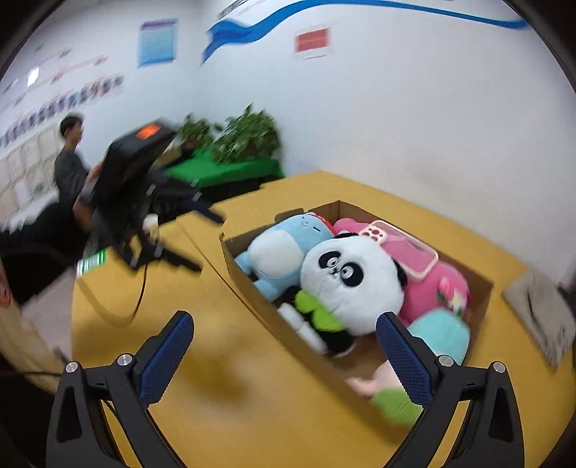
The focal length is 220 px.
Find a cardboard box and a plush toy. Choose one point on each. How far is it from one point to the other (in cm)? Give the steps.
Cardboard box: at (367, 356), depth ≈ 27.7 cm
Plush toy: at (274, 255), depth ≈ 34.6 cm
Offset in the image plane ≈ 19.6 cm
Depth offset = 34.6 − 27.7 = 6.9 cm
Total distance = √(offset in the image plane² + depth offset²) = √(19.6² + 6.9²) = 20.8 cm
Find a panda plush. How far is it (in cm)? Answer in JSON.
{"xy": [351, 282], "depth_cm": 26.9}
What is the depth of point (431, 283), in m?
0.28
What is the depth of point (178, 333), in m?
0.09
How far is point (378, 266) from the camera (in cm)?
26.8
